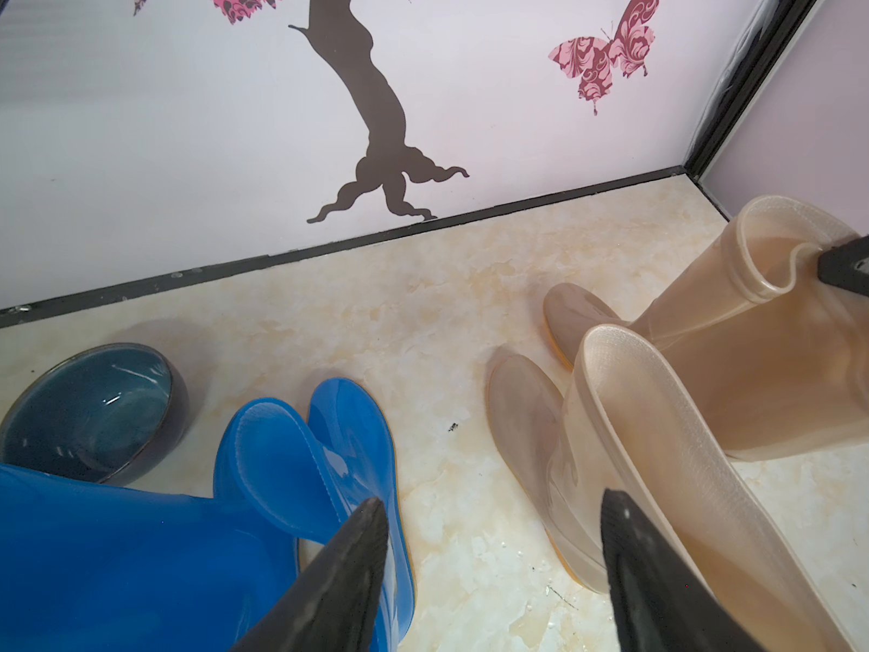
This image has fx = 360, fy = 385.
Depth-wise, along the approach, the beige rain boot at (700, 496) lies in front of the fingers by 68 mm.
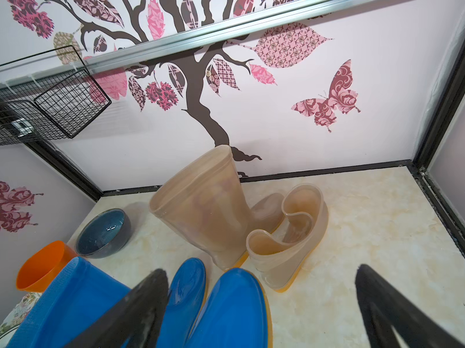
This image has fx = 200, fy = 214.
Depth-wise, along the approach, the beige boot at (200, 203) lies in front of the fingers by 223 mm.
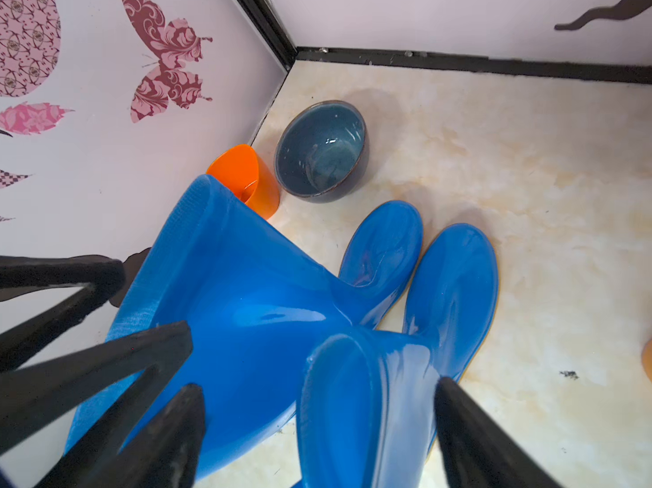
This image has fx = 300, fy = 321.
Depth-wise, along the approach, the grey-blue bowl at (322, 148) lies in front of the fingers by 406 mm.
